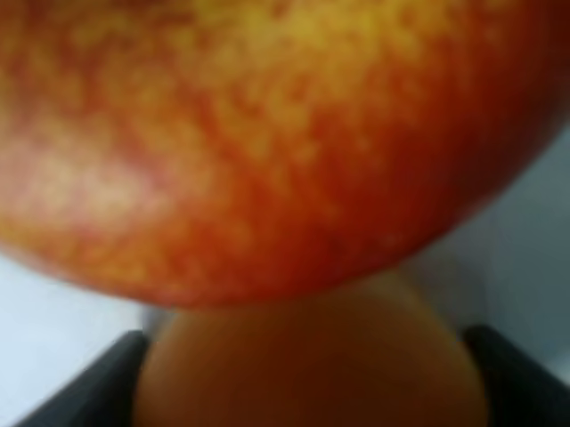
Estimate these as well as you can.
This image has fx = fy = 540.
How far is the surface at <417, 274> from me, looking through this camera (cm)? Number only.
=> 12.9
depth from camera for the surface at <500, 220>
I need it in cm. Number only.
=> 12.1
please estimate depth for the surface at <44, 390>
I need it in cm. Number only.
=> 14.3
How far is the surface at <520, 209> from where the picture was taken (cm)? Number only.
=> 12.0
